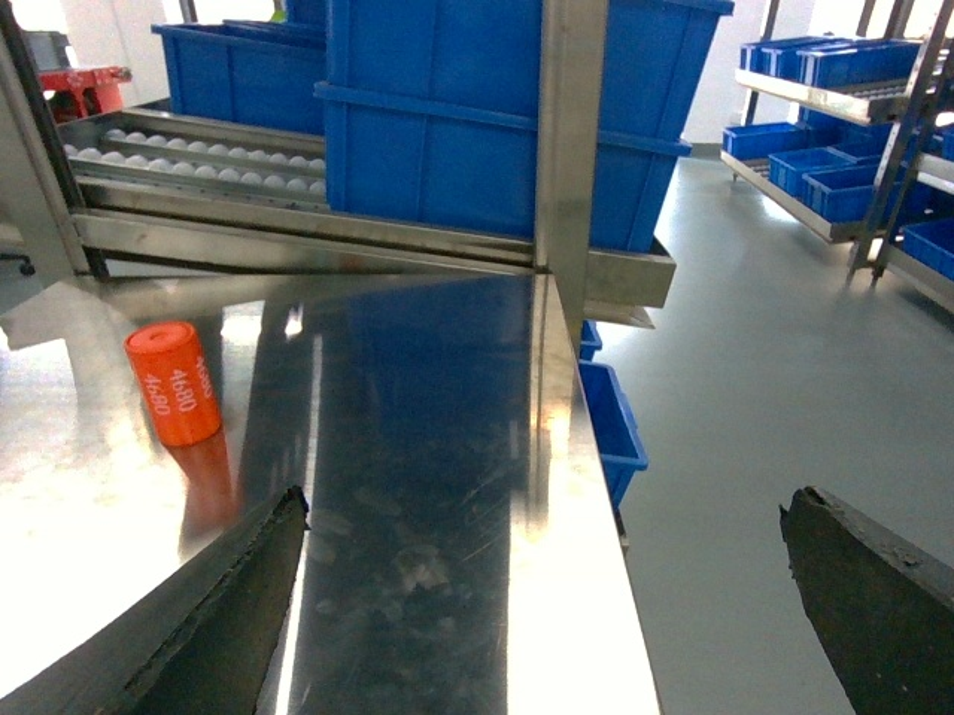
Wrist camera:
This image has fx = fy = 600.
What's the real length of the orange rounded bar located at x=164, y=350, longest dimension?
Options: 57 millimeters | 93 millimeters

93 millimeters

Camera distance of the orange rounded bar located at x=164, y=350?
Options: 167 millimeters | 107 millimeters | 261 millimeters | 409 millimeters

409 millimeters

